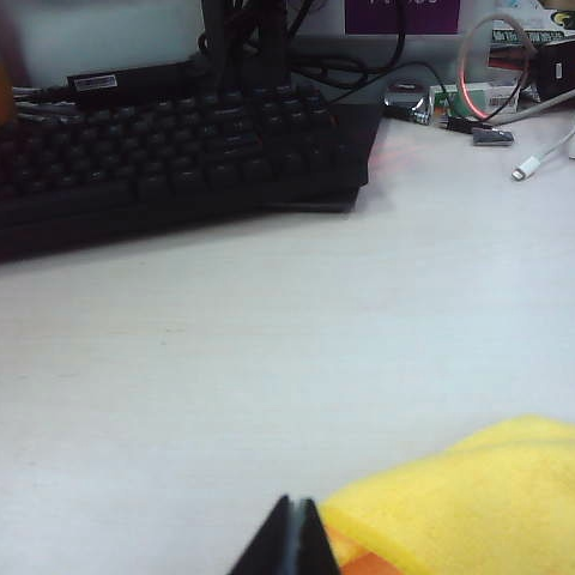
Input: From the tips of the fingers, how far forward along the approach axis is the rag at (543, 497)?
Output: about 7.8 cm
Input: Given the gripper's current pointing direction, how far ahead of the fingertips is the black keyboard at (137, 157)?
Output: about 32.6 cm
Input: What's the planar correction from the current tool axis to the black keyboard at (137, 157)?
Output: left: 14.8 cm; down: 2.9 cm
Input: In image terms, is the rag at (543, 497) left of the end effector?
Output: no
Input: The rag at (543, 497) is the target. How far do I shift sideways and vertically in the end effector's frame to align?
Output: right: 8.1 cm; down: 8.9 cm
